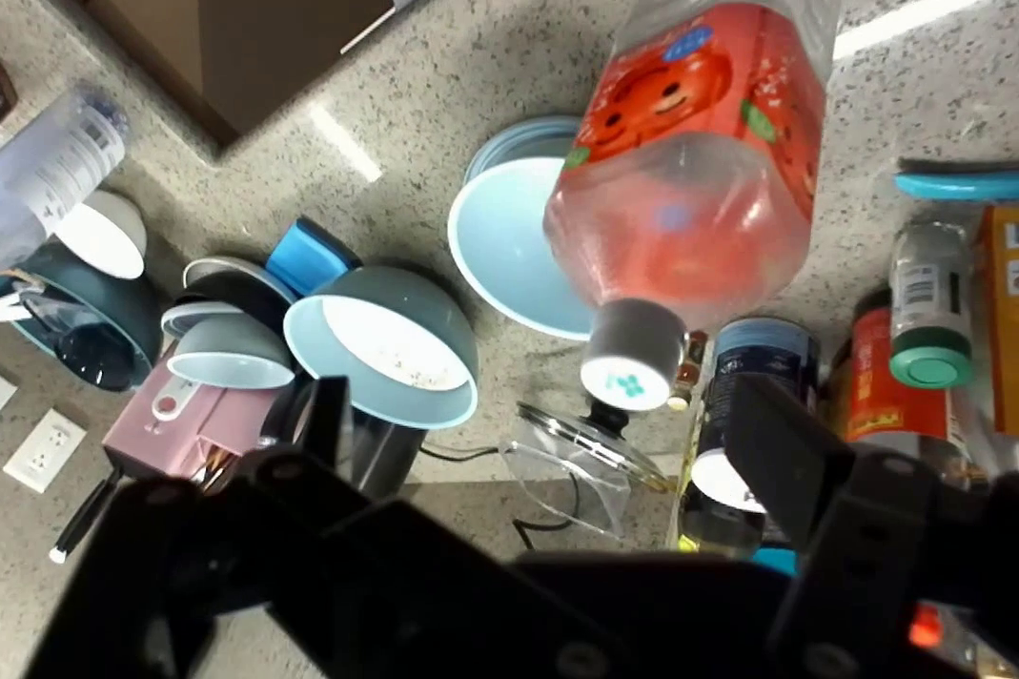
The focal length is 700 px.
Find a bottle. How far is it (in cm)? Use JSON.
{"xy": [682, 174], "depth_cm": 23.5}
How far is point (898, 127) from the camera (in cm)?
43.6
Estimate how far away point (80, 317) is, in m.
0.924
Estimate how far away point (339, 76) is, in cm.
57.9
